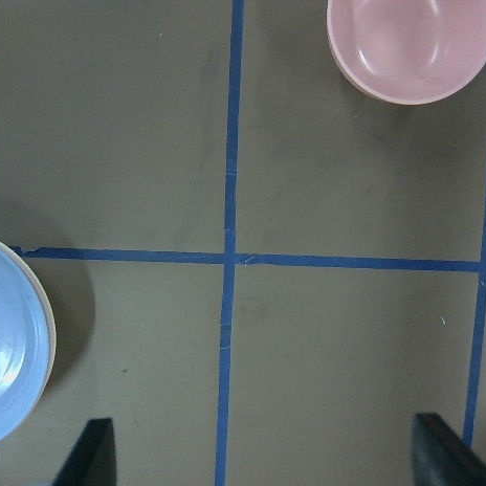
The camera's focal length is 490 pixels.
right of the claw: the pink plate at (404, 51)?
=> Yep.
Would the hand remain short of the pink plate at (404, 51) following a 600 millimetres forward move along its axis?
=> Nope.
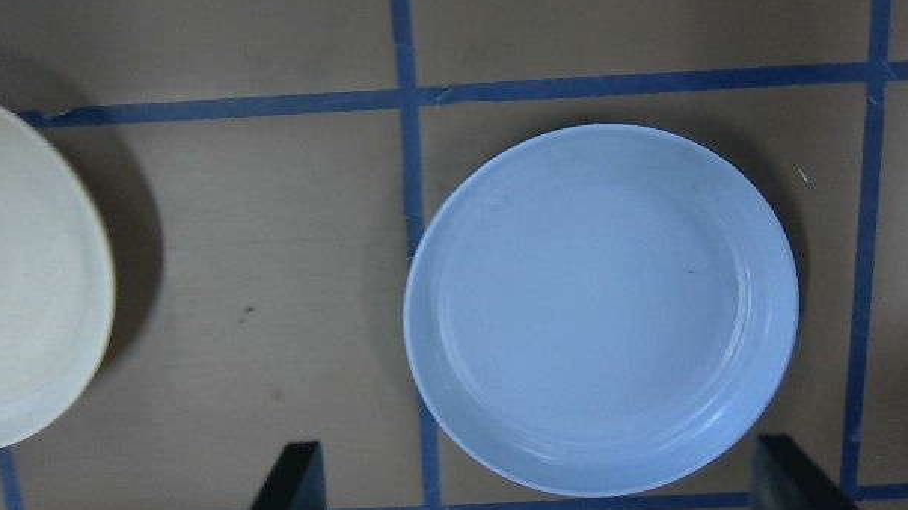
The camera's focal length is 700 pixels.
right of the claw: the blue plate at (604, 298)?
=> Yep.
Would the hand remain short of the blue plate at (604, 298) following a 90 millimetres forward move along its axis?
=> Yep.
